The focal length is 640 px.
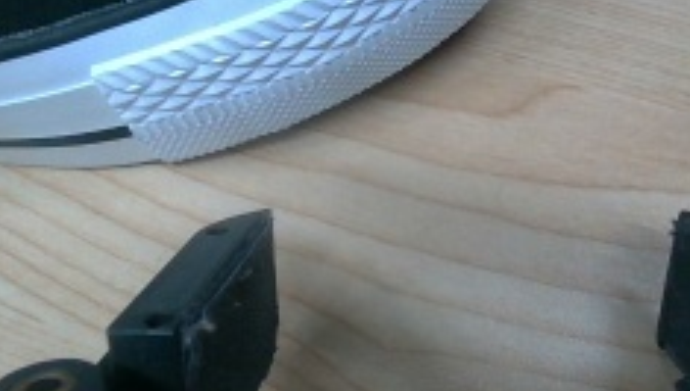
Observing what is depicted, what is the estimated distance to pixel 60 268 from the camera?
0.128 m

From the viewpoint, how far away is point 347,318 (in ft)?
0.370

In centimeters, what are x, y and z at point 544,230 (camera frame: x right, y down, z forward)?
(3.7, 0.7, 11.6)

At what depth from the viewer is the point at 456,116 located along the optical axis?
5.30 inches

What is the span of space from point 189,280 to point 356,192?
57 millimetres

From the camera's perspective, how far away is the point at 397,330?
0.110 m

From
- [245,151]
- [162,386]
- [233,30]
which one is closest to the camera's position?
[162,386]

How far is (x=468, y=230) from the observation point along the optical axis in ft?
0.390

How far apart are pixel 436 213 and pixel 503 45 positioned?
0.153 ft

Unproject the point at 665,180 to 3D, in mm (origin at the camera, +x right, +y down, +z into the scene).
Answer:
(62, -3, 118)

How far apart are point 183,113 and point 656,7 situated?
0.353 ft

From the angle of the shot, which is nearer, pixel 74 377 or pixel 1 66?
pixel 74 377

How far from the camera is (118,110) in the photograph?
11.9 centimetres

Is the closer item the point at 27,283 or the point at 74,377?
the point at 74,377

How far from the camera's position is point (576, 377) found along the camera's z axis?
0.100 meters

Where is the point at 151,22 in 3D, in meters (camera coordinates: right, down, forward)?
(-0.031, -0.028, 0.110)

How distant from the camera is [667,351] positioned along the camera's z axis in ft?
0.321

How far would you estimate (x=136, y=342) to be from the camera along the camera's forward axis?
0.216 ft

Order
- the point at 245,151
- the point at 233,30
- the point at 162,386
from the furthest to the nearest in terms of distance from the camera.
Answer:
the point at 245,151 → the point at 233,30 → the point at 162,386

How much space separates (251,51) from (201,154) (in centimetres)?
2.9

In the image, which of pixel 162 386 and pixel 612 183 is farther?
pixel 612 183

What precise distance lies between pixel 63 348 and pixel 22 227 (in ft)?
0.100

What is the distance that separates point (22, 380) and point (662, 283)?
9.7 centimetres
